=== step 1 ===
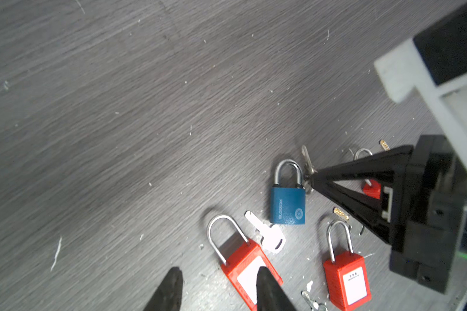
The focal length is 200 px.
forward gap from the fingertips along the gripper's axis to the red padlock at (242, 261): 5.8 centimeters
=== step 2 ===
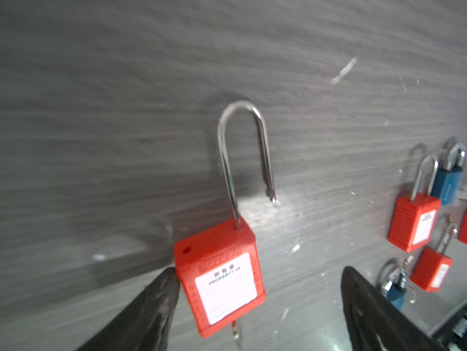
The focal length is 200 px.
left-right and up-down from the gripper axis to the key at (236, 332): left: 1.4 centimeters, down: 6.6 centimeters
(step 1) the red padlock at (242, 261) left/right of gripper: right
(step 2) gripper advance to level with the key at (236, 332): 1.1 centimeters
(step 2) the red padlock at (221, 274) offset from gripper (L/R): left: 1.6 centimeters
